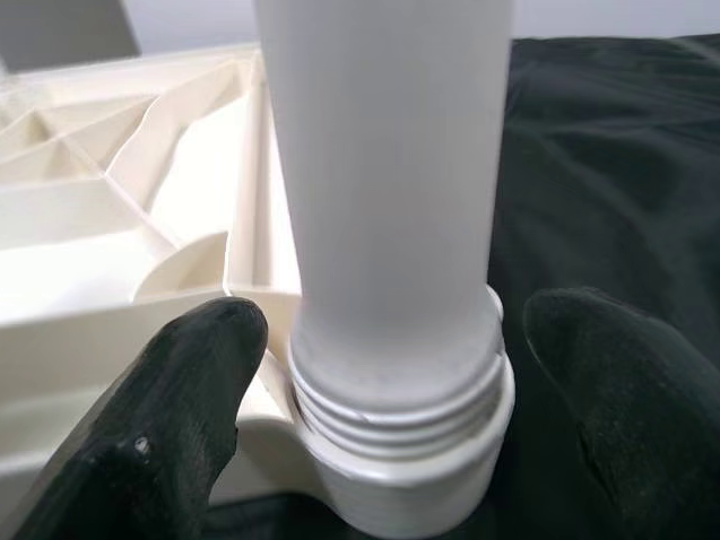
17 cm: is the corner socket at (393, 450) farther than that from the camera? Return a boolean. false
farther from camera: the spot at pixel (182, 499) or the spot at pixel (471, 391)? spot at pixel (471, 391)
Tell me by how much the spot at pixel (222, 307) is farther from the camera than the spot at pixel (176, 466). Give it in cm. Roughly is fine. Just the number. 3
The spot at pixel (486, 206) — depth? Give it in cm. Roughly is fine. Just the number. 7
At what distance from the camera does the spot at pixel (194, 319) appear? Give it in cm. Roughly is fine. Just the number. 8
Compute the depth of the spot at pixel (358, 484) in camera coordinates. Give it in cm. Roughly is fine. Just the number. 9
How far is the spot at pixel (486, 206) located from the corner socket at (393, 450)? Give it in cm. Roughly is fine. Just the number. 5
